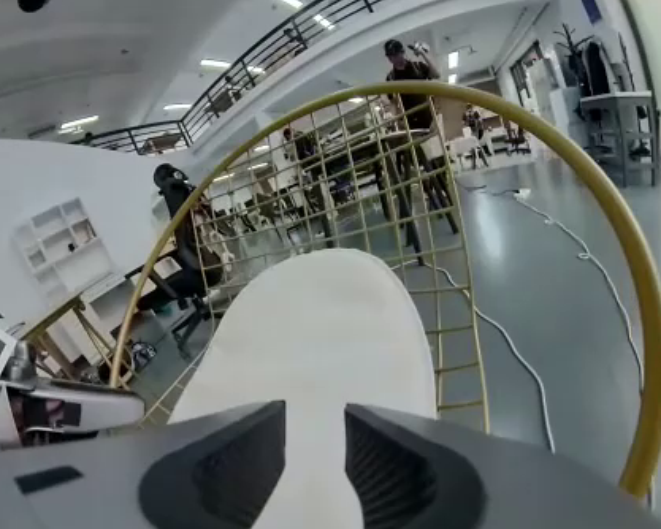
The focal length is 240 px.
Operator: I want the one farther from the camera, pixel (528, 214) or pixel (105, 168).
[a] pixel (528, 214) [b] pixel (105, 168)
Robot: b
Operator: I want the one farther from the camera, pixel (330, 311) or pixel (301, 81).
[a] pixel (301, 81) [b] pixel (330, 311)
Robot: a
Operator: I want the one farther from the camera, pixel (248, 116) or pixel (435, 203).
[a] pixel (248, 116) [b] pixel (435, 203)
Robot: a
